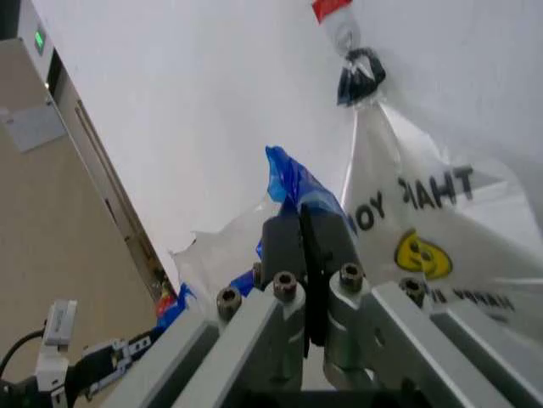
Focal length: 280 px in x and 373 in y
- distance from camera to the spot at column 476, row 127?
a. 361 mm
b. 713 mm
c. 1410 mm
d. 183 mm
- a. 361 mm
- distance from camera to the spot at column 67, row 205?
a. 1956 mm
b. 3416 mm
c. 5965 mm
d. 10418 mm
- a. 1956 mm
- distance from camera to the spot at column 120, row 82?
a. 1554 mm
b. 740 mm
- b. 740 mm
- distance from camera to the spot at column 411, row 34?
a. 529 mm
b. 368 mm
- b. 368 mm
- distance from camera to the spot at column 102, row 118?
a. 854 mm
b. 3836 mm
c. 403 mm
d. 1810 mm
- a. 854 mm
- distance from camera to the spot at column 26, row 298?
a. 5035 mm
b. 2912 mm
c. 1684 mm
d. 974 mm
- c. 1684 mm
